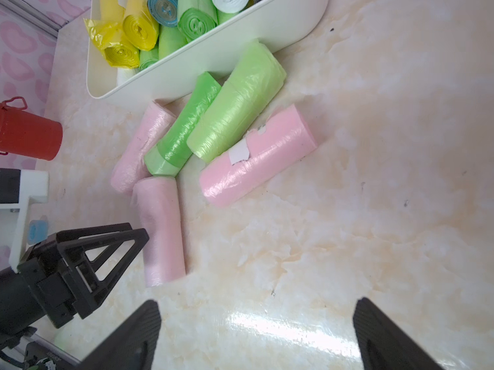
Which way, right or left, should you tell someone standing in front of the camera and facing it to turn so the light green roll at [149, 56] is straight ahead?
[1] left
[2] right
[2] right
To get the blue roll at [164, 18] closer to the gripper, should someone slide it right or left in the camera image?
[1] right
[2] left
[1] right
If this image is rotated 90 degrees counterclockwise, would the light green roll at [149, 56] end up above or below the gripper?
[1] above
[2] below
[2] below
